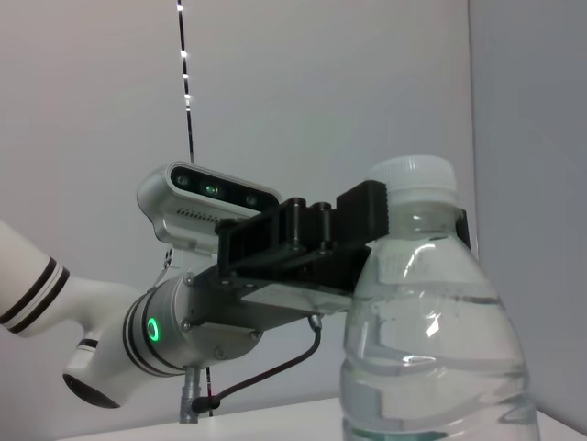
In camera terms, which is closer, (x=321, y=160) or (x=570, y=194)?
(x=570, y=194)

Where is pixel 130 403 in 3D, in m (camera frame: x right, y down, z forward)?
(-0.216, 0.232, 0.716)

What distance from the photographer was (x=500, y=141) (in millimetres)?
733

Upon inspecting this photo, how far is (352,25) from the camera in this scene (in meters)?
0.759

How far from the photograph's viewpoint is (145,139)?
70.2 centimetres

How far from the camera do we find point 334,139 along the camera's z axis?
2.499 ft

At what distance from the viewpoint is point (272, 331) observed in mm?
753

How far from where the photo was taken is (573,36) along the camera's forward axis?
1.928 feet

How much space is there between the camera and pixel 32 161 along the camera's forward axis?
26.41 inches

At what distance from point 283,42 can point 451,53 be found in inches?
9.61

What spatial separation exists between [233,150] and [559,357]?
0.470 meters

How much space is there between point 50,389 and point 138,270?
0.579 ft

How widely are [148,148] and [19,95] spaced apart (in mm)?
157

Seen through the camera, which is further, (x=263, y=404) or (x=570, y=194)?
(x=263, y=404)

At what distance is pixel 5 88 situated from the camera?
0.660 m

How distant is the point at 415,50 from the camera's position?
783 mm

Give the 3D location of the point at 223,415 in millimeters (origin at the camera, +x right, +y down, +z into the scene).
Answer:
(-100, 255, 734)

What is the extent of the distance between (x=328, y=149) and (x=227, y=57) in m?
0.179

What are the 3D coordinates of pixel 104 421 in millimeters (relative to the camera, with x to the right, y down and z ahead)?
(-246, 251, 707)

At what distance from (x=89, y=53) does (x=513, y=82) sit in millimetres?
522
